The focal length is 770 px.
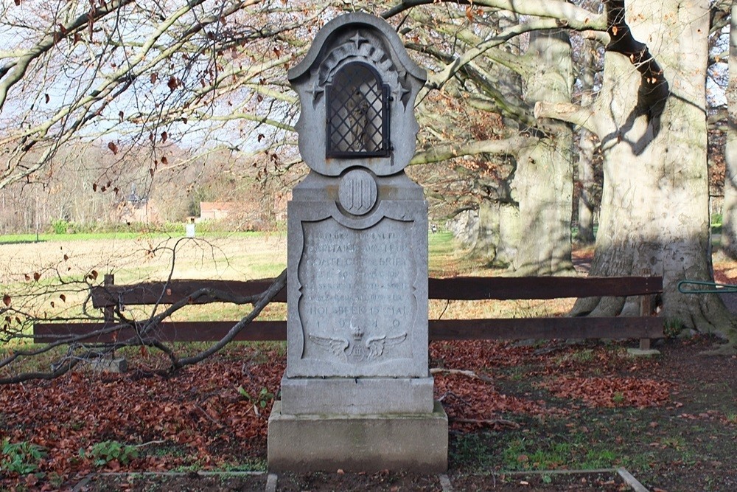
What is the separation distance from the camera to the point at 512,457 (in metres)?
5.77

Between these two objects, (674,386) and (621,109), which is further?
(621,109)

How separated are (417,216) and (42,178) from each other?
18.4ft

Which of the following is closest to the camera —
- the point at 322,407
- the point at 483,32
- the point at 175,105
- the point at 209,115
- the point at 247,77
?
the point at 322,407

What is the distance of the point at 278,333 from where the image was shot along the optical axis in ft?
30.1

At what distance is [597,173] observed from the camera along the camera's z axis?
118ft

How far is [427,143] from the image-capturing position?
19297 mm

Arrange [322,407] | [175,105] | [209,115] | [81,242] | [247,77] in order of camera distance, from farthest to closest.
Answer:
[81,242] > [209,115] > [247,77] > [175,105] > [322,407]

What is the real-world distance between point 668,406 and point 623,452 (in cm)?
181

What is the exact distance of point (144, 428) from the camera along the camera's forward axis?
663cm

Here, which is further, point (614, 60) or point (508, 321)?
point (614, 60)

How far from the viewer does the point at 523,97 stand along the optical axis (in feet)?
61.6

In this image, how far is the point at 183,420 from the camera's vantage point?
6.80 metres

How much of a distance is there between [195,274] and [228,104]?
15463mm

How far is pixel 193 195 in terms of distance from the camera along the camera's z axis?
16.7 metres

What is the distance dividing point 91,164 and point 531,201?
10.3m

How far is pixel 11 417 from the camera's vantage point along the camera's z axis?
7125mm

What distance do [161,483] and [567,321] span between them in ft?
19.1

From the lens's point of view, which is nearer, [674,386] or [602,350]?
[674,386]

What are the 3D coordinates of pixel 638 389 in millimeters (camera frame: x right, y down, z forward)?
(2867, 1518, 8141)

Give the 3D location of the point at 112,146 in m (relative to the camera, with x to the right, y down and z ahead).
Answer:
(-2.58, -1.00, 7.74)

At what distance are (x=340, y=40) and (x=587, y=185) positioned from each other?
91.8ft

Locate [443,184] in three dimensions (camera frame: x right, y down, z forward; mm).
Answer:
(2664, -2179, 27312)
